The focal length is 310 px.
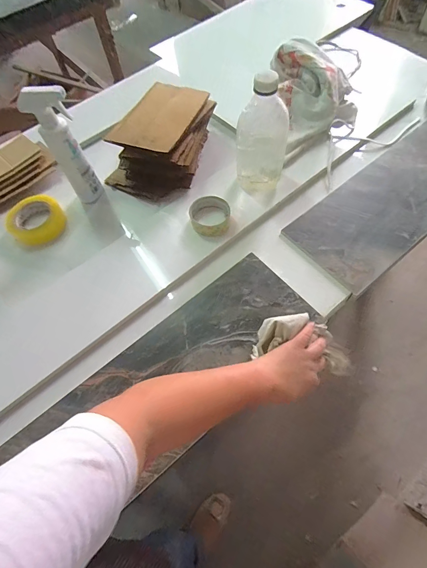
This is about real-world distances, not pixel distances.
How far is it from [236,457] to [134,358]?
89.1 cm

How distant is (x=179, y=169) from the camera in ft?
2.126

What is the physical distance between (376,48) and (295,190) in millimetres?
614

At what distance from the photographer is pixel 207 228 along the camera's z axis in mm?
623

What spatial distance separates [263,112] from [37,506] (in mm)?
599

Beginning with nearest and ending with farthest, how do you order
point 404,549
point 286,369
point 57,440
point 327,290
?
point 57,440 < point 286,369 < point 327,290 < point 404,549

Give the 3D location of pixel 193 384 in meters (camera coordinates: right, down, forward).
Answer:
(-0.024, 0.121, 0.374)

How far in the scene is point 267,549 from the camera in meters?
1.038

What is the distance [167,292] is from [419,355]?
3.879 ft

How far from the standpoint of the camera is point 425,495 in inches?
37.38

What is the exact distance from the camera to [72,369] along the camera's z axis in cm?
53.9

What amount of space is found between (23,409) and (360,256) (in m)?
0.658

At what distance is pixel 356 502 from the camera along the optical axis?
106.8 centimetres

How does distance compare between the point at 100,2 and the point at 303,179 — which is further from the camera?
the point at 100,2

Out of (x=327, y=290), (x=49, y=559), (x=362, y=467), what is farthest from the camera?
(x=362, y=467)

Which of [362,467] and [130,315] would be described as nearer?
[130,315]

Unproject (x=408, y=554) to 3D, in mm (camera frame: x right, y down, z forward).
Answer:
(492, 682, 782)

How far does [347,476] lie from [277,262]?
0.973 meters

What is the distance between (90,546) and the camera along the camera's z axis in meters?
0.235

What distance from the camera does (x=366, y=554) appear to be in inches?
35.36

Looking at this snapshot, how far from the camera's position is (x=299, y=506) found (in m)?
1.104

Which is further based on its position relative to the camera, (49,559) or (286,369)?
(286,369)

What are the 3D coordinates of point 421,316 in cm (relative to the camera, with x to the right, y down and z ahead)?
(88.3, 13.7, 131.9)
